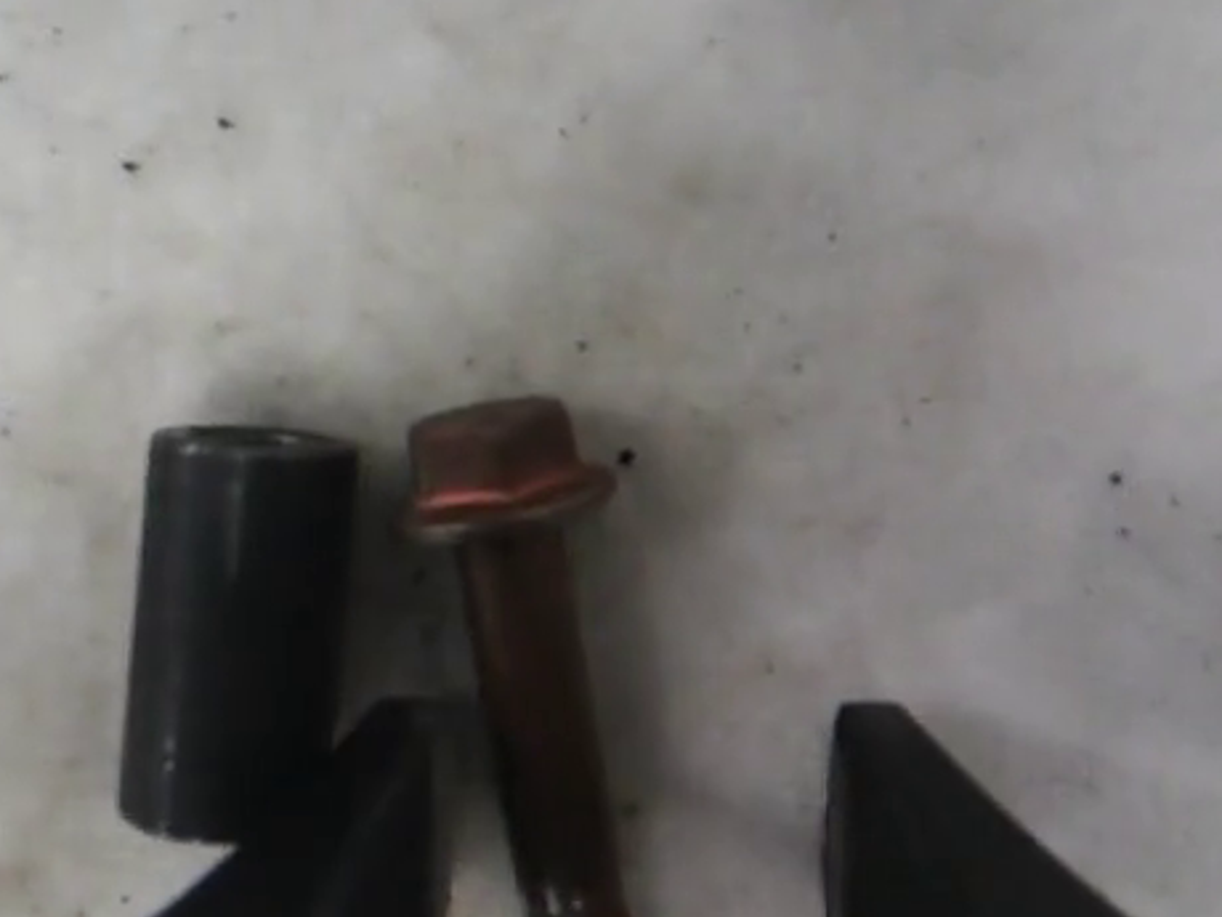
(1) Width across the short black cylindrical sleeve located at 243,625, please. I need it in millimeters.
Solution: 17 millimeters
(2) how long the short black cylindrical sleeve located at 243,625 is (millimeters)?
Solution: 34 millimeters
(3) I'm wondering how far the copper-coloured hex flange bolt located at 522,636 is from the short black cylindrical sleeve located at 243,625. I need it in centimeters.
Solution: 2.3 centimeters
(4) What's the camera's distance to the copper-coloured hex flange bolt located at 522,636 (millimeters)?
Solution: 113 millimeters
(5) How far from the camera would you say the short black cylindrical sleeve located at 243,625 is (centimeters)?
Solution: 10.9 centimeters
